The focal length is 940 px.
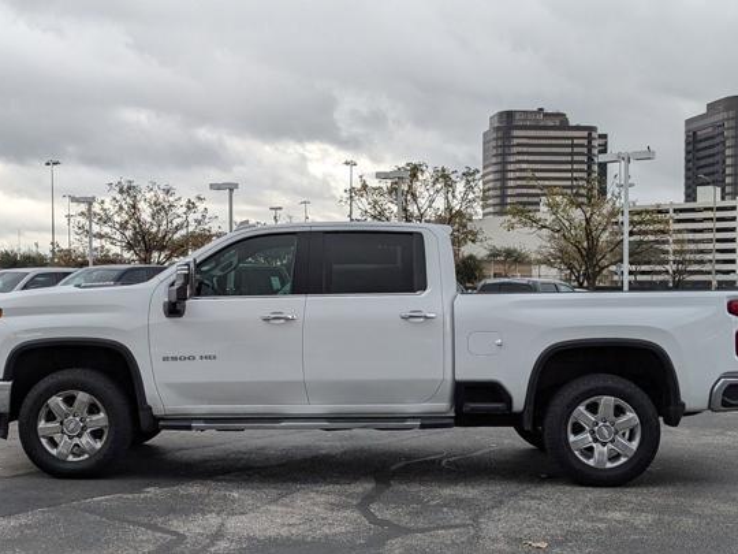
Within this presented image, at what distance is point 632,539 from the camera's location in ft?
18.8

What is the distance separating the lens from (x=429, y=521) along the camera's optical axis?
612 centimetres

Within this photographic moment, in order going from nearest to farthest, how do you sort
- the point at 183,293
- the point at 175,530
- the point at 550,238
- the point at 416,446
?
the point at 175,530, the point at 183,293, the point at 416,446, the point at 550,238

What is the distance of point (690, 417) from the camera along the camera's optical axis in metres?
11.0

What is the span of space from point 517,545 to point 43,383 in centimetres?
388

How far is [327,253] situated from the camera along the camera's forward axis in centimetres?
738

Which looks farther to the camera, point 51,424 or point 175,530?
point 51,424

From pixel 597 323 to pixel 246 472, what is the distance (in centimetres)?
306

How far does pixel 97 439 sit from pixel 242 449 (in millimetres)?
1816

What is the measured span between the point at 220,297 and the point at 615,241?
46785 millimetres

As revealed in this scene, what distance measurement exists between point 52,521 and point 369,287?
9.30 feet

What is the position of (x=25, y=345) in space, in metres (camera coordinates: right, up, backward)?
(-2.67, -0.53, -7.24)

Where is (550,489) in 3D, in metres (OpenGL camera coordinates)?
(1.37, -1.61, -7.16)

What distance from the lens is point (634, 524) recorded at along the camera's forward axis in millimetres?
6111

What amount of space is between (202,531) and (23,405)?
2.26m

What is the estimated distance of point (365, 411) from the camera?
7171mm

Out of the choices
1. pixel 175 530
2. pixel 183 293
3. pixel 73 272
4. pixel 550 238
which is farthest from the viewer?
pixel 550 238

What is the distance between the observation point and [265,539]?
565 cm

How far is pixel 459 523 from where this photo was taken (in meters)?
6.10

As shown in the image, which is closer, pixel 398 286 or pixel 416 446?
pixel 398 286

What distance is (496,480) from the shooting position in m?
7.46

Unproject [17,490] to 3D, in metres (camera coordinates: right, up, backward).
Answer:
(-2.62, -1.59, -6.92)

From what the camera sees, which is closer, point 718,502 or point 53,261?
point 718,502
